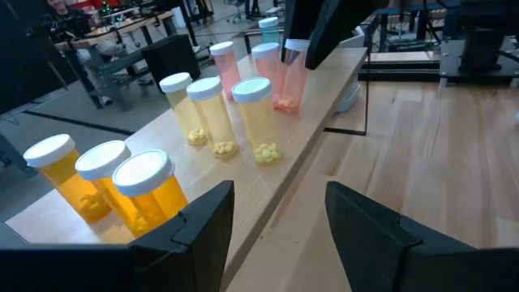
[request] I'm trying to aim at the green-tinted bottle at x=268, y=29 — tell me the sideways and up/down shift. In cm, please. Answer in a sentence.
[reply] Lining the jaws up with the green-tinted bottle at x=268, y=29 requires a translation of 0.2 cm to the left and 8.5 cm up.
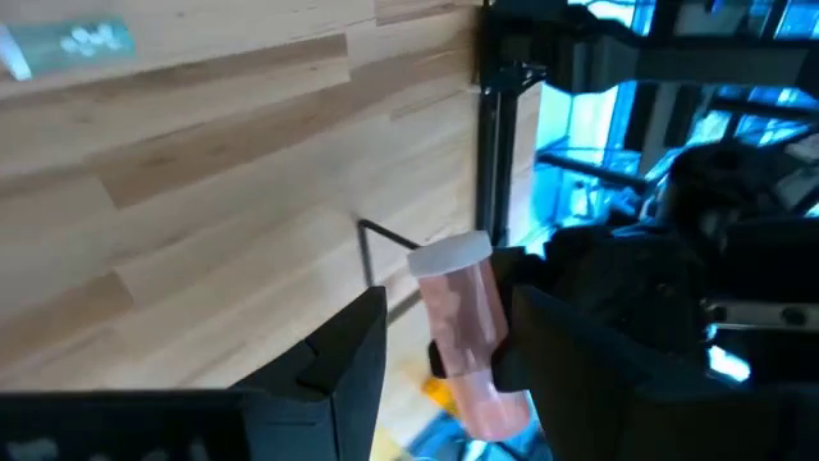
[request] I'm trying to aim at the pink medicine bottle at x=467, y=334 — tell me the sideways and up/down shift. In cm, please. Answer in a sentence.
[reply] Lining the jaws up with the pink medicine bottle at x=467, y=334 requires a translation of 0.6 cm to the right and 2.6 cm down.
